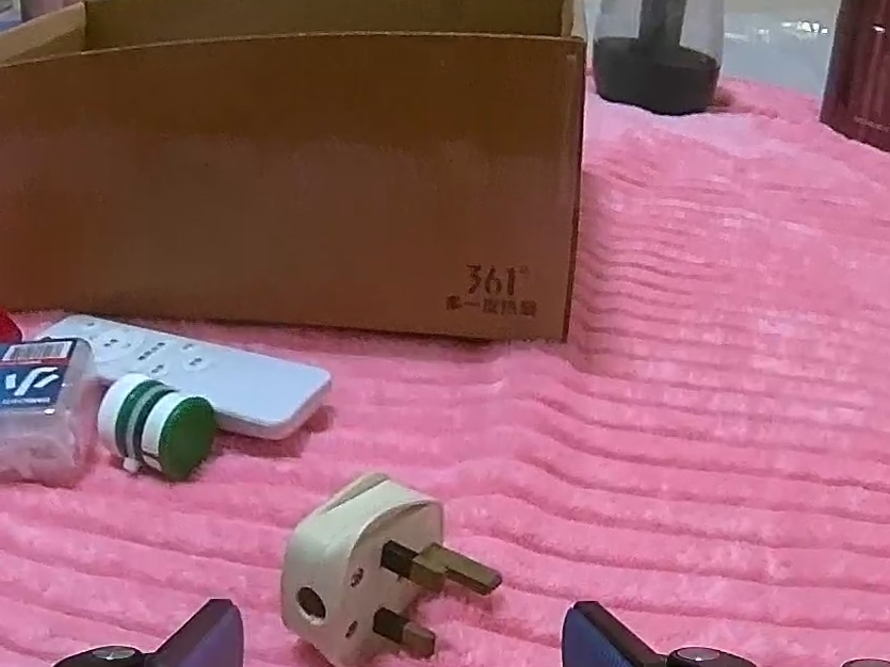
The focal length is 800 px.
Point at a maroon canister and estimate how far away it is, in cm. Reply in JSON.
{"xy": [887, 22], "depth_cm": 60.6}
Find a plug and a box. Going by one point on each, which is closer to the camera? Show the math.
Plug: at (366, 552), depth ≈ 20.1 cm
Box: at (337, 152), depth ≈ 29.4 cm
Depths: 20.1 < 29.4
Answer: plug
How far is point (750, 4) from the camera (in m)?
1.270
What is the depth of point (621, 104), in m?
0.690
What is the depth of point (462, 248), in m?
0.312
